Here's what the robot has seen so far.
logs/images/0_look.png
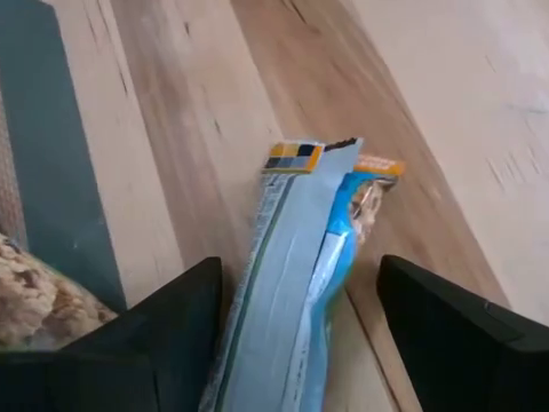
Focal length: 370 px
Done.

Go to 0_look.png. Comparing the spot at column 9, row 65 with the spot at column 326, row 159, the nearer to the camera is the spot at column 326, row 159.
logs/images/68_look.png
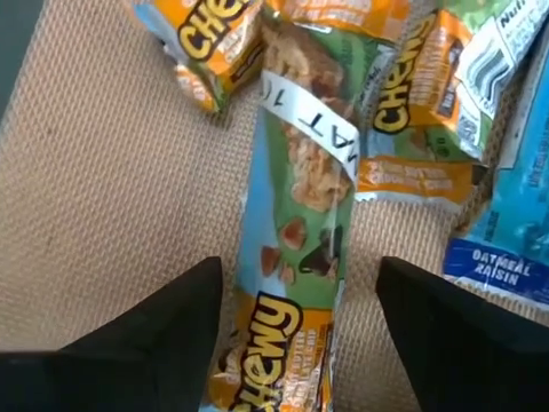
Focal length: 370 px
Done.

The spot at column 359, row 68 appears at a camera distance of 9 centimeters.
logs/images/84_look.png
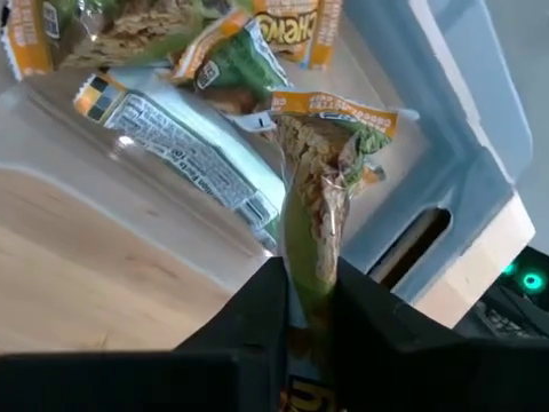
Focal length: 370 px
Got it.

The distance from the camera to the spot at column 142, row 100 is 14 centimeters.
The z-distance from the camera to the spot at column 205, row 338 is 6 centimeters.
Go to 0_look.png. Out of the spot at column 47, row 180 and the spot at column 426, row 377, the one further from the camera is the spot at column 47, row 180.
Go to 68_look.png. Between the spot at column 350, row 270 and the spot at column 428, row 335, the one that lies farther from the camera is the spot at column 350, row 270.
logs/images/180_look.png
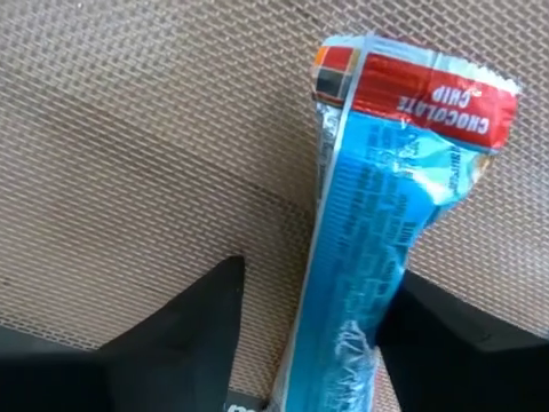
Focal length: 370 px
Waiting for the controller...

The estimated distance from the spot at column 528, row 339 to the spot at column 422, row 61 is 5 centimeters.
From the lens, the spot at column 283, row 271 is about 10 centimeters away.
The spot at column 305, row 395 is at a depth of 9 centimeters.
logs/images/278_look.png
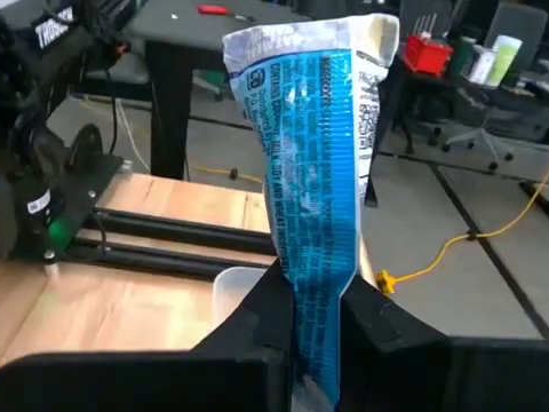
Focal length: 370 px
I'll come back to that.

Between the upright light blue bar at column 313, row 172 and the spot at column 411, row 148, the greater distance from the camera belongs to the spot at column 411, row 148.
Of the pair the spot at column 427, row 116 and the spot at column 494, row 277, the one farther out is the spot at column 427, row 116.
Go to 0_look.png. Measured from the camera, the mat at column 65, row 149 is 13 centimeters away.
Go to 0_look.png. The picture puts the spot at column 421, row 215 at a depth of 12 centimeters.
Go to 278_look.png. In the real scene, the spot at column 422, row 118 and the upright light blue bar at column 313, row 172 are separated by 333 centimeters, point to point.
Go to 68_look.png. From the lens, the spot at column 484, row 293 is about 10 centimeters away.
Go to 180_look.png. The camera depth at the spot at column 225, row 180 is 9 centimeters.
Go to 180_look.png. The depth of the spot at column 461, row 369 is 6 centimeters.
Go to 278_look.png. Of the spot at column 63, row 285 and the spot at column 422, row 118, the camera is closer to the spot at column 63, row 285.
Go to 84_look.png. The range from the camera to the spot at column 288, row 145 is 10 centimeters.
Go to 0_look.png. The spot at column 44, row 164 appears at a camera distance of 13 centimeters.
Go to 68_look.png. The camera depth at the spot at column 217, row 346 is 10 centimeters.
